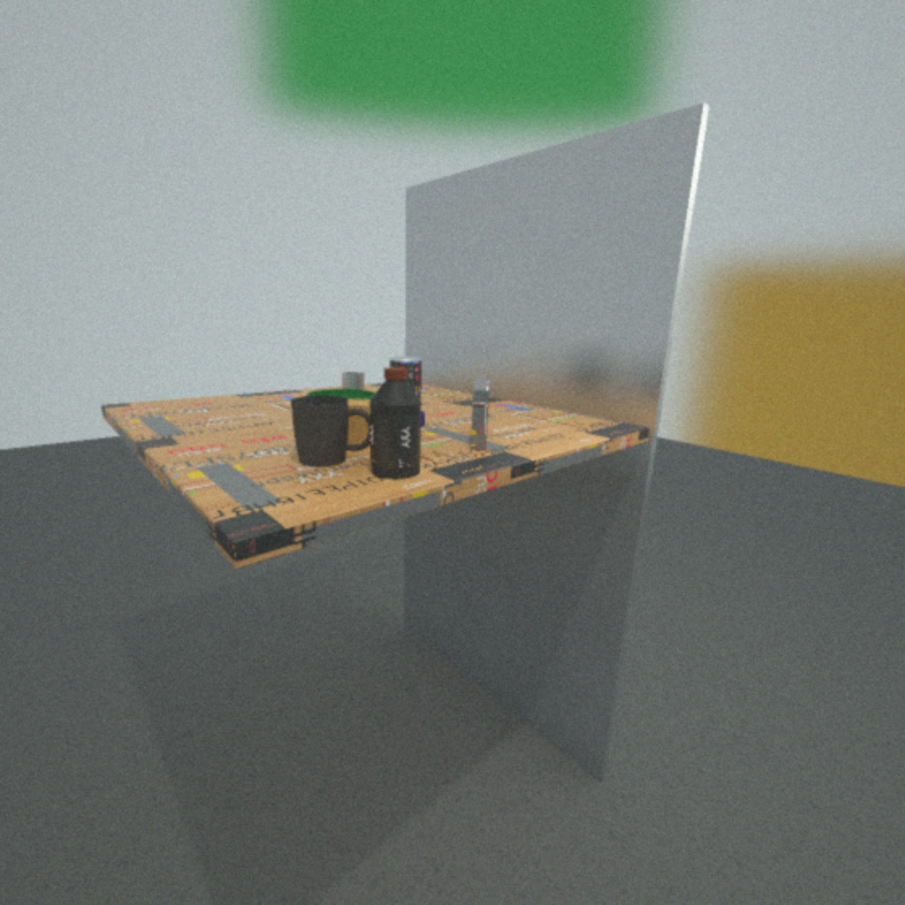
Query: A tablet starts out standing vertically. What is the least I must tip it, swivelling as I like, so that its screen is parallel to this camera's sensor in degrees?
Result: 16 degrees
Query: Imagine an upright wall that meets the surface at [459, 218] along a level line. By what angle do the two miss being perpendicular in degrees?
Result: 90 degrees
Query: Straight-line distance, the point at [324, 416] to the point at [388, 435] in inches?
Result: 4 inches
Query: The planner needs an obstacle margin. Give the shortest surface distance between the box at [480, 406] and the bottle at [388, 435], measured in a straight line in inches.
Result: 5 inches
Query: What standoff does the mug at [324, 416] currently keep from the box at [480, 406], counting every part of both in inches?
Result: 6 inches
